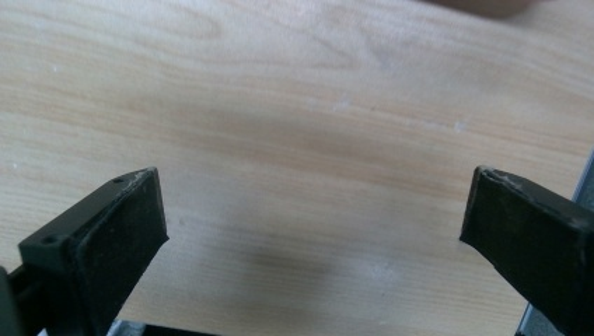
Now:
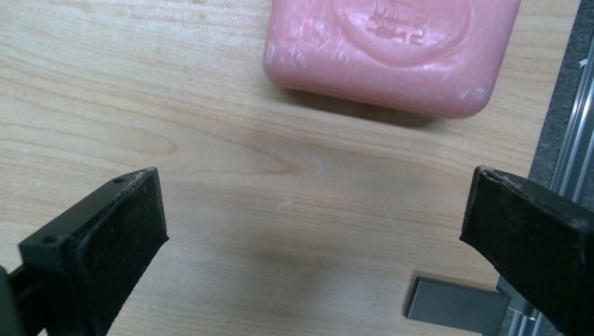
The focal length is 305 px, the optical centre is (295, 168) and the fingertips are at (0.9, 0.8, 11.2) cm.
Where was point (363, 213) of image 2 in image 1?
[428, 121]
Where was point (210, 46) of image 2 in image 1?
out of view
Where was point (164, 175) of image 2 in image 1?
[204, 67]
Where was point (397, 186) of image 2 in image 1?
[469, 90]
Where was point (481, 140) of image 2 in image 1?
[572, 39]
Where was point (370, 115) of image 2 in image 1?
[446, 2]
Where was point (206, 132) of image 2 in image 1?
[255, 12]
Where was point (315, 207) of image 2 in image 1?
[375, 111]
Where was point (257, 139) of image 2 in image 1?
[314, 24]
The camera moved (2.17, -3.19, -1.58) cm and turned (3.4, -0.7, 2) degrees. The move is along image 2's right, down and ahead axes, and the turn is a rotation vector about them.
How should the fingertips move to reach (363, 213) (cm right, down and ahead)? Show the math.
Match in image 1: (428, 121)
Lens distortion: small
Without the rotation = (428, 121) rotated by (-3.4, 0.7, -2) degrees = (430, 135)
Parallax in y = 135 − 213 = -78 px
Pixels from centre = 135 − 168 = -33 px
Depth = (focal length × move down − pixels from centre × move ahead) / parallax = (305 × (-3.19) − (-33) × (-1.58)) / (-78) = (-972.95 − 52.14) / (-78) = -1025.09 / (-78) = 13.1 cm
Right of the camera = (x − centre x) × depth / focal length = (363 − 295) × 13.1 / 305 = 2.9 cm
Down from the camera = (y − centre y) × depth / focal length = (213 − 168) × 13.1 / 305 = 1.9 cm
From the fingertips = (right, down, depth) − fingertips = (2.9, 1.9, 13.1) − (0.9, 0.8, 11.2) = (2.0, 1.1, 1.9) cm
Would the fingertips close on that exact spot? no
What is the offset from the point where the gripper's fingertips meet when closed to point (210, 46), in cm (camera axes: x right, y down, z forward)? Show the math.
Match in image 1: out of view, so can't triangulate
Depth by eye ≈ 11.8 cm
Right of the camera = (x − centre x) × depth / focal length = (210 − 295) × 11.8 / 305 = -3.3 cm
Down from the camera = (y − centre y) × depth / focal length = (46 − 168) × 11.8 / 305 = -4.7 cm
From the fingertips = (right, down, depth) − fingertips = (-3.3, -4.7, 11.8) − (0.9, 0.8, 11.2) = (-4.2, -5.5, 0.6) cm
Would the fingertips close on that exact spot? no
